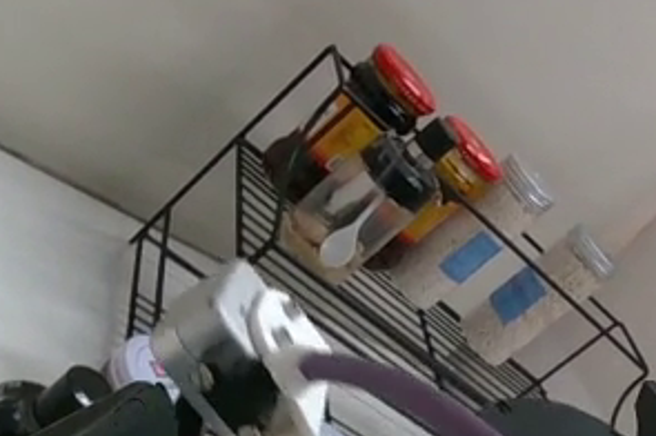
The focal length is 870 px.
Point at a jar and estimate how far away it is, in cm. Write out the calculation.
Pixel: (523, 308)
Endpoints: (471, 347), (600, 248)
Size in pixels = sqrt((600 - 471)^2 + (347 - 248)^2) = 163 px
Real size ≈ 14.8 cm
Depth = focal length * real size / size in pixels = 870 * 14.8 / 163 = 79.0 cm
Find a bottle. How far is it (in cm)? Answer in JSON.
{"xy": [10, 412], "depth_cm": 35.6}
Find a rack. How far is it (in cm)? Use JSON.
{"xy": [365, 314], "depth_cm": 64.6}
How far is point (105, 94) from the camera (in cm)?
71.2
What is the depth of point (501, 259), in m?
0.834
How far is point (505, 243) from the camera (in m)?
0.729
